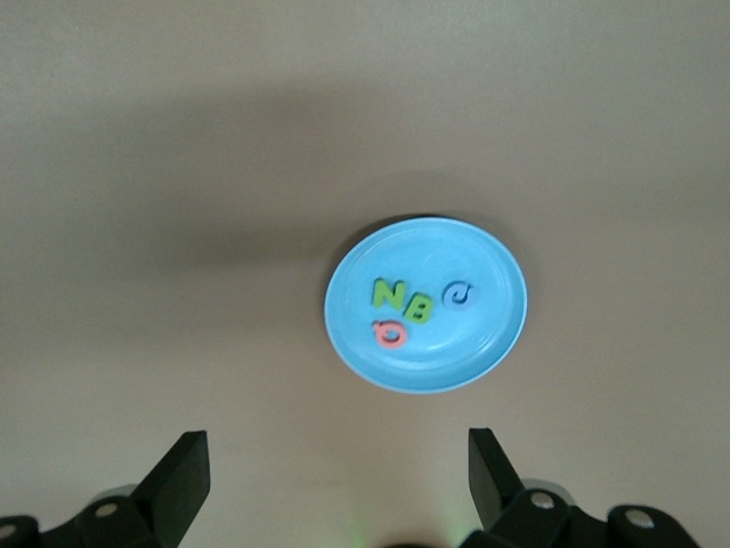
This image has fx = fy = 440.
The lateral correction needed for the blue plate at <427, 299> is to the right.
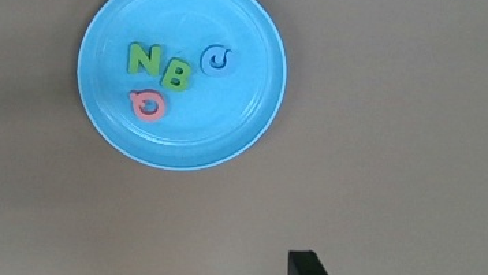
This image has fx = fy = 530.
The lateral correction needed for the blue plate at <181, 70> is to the right.
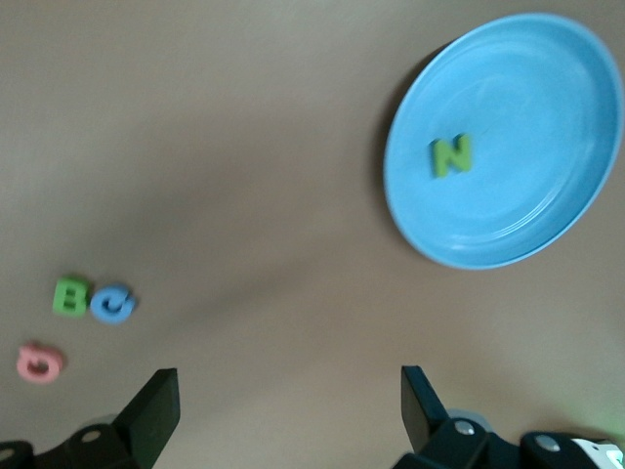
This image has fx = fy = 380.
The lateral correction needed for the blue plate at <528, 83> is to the right.
